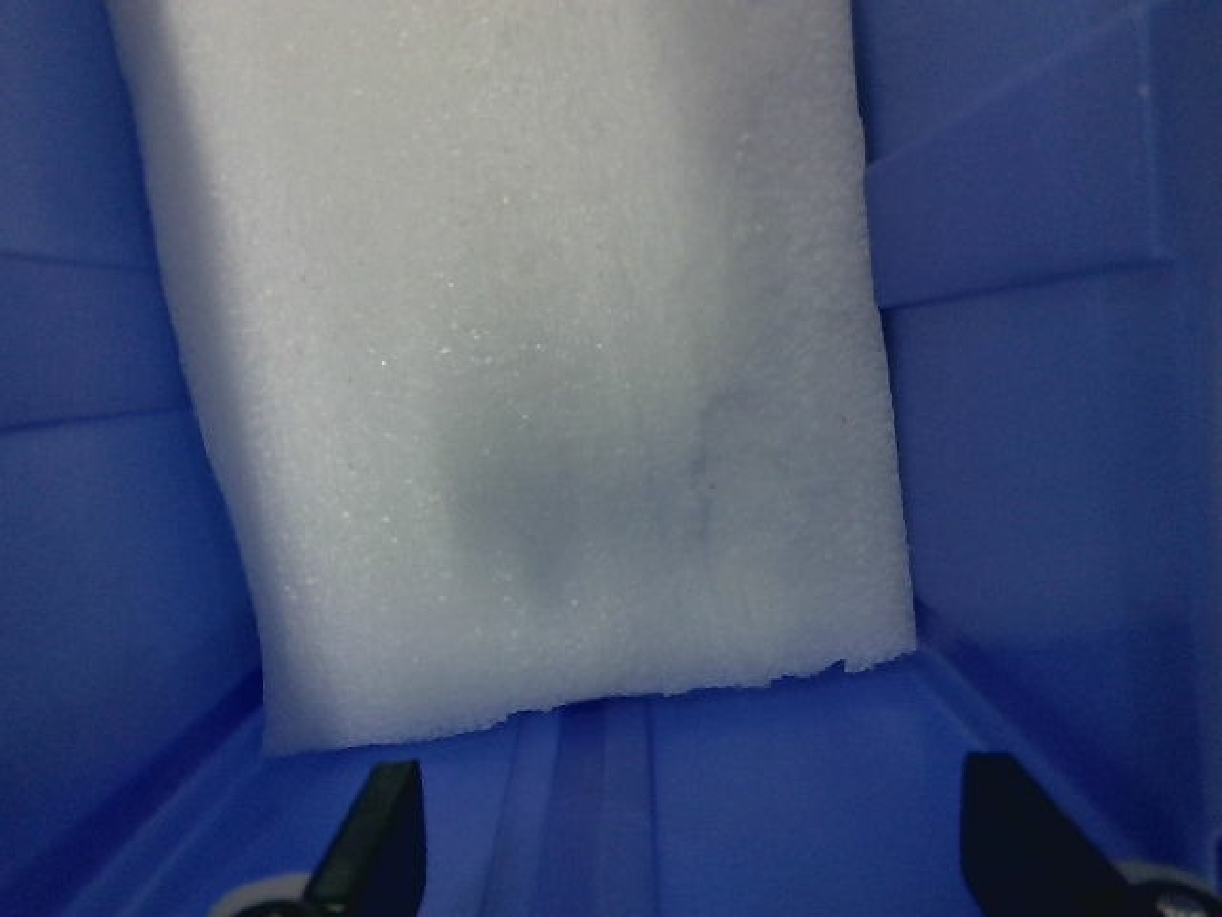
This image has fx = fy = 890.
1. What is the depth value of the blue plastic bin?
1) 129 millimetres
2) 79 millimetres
1)
